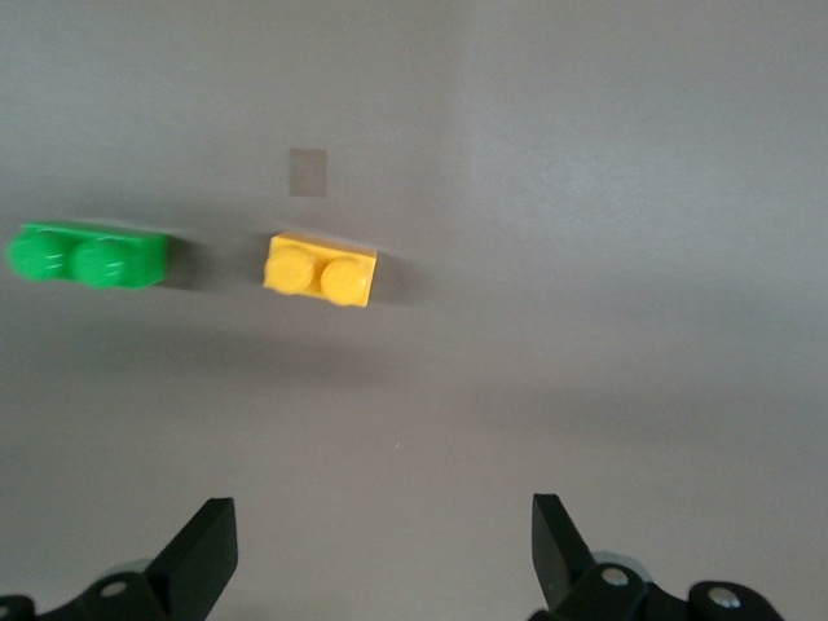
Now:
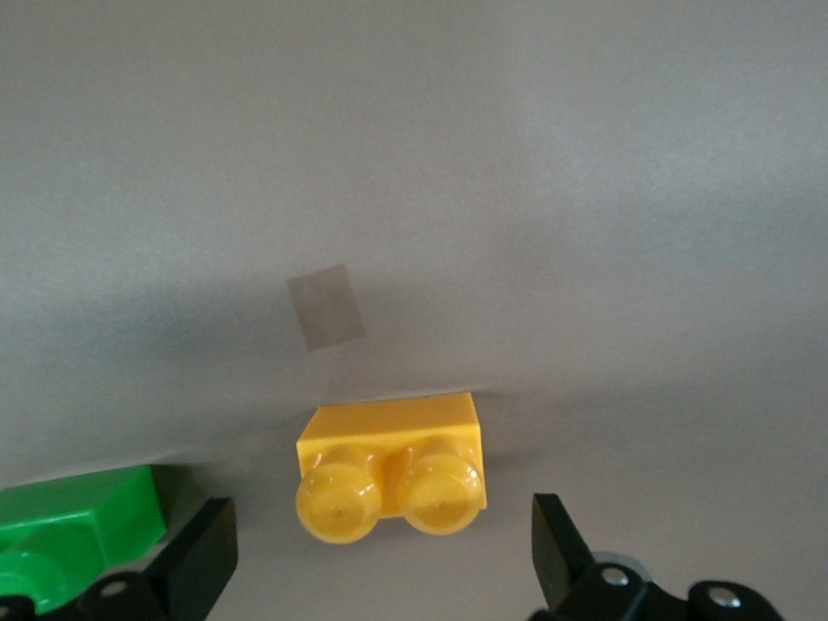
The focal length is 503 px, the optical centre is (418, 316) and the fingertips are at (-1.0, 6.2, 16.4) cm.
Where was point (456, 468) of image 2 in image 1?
[356, 270]
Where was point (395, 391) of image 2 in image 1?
[333, 236]
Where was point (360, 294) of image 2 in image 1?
[330, 171]
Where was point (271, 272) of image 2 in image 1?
[280, 139]
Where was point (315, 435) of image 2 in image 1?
[283, 237]
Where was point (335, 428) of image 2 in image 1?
[296, 239]
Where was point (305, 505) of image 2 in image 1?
[271, 263]
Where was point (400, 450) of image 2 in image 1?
[329, 259]
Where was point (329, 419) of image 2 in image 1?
[293, 236]
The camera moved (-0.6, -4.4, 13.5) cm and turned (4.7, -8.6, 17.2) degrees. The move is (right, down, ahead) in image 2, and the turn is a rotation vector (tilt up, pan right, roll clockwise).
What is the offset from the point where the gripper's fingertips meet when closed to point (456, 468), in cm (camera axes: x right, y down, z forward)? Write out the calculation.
Match in image 1: (356, 270)
Lens distortion: small
Corrected for the turn = (356, 270) rotated by (-4.7, 8.6, -17.2) degrees = (426, 320)
Disparity in y = 320 − 468 = -148 px
Pixels from centre = 320 − 316 = 4 px
Depth = (focal length × move down − pixels from centre × move ahead) / disparity = (503 × (-4.4) − 4 × 13.5) / (-148) = (-2213.2 − 54) / (-148) = -2267.2 / (-148) = 15.3 cm
Right of the camera = (x − centre x) × depth / focal length = (456 − 418) × 15.3 / 503 = 1.2 cm
Down from the camera = (y − centre y) × depth / focal length = (468 − 316) × 15.3 / 503 = 4.6 cm
Offset = (right, down, depth) − fingertips = (1.2, 4.6, 15.3) − (-1.0, 6.2, 16.4) = (2.2, -1.6, -1.1) cm
Between the fingers? maybe
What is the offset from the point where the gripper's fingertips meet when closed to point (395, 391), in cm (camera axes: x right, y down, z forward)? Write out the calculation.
Match in image 1: (333, 236)
Lens distortion: small
Corrected for the turn = (333, 236) rotated by (-4.7, 8.6, -17.2) degrees = (395, 295)
Disparity in y = 295 − 391 = -96 px
Pixels from centre = 295 − 316 = -21 px
Depth = (focal length × move down − pixels from centre × move ahead) / disparity = (503 × (-4.4) − (-21) × 13.5) / (-96) = (-2213.2 − (-283.5)) / (-96) = -1929.7 / (-96) = 20.1 cm
Right of the camera = (x − centre x) × depth / focal length = (395 − 418) × 20.1 / 503 = -0.9 cm
Down from the camera = (y − centre y) × depth / focal length = (391 − 316) × 20.1 / 503 = 3.0 cm
Offset = (right, down, depth) − fingertips = (-0.9, 3.0, 20.1) − (-1.0, 6.2, 16.4) = (0.1, -3.2, 3.7) cm
Between the fingers? no
